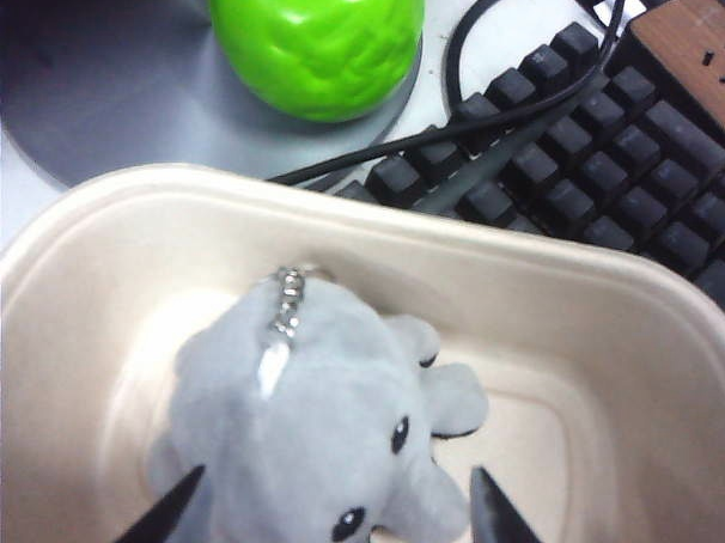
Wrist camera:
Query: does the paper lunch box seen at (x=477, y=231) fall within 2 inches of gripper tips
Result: Nope.
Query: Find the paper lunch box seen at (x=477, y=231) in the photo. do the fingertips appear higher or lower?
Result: Lower.
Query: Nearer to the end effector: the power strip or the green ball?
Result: The green ball.
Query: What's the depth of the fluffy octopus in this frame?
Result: Approximately 4 inches.
